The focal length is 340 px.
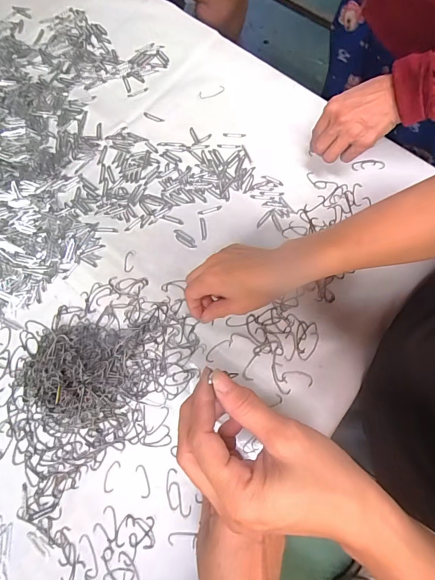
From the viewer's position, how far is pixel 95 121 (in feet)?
1.689

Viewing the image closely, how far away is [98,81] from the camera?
53.5 cm

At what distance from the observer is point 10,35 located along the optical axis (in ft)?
1.859

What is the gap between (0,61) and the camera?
1.783ft

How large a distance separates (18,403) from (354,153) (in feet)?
1.671

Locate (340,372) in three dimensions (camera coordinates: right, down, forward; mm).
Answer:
(147, 97, 401)

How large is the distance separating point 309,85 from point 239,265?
4.939 ft

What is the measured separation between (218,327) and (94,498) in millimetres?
232

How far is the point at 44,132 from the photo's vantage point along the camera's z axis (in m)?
0.516

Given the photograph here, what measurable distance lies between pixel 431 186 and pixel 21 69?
62.3 centimetres

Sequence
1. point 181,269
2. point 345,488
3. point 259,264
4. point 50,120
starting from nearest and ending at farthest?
point 345,488 → point 259,264 → point 181,269 → point 50,120

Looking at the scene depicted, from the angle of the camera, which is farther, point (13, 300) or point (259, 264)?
point (13, 300)

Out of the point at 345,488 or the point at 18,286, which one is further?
the point at 18,286

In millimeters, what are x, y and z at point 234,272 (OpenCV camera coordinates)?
(17, -17, 330)

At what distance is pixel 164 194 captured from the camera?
0.479 meters

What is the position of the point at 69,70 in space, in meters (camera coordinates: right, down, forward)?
(-0.237, -0.354, 0.545)

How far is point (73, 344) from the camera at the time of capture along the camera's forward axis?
0.414m

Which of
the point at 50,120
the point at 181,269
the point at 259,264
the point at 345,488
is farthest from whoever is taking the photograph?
the point at 50,120

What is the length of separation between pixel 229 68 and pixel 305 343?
43.5cm

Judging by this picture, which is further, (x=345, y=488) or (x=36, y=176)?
(x=36, y=176)

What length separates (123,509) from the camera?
0.391 metres

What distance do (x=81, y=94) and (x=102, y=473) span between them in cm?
53.4

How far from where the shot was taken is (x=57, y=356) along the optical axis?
40.5 centimetres
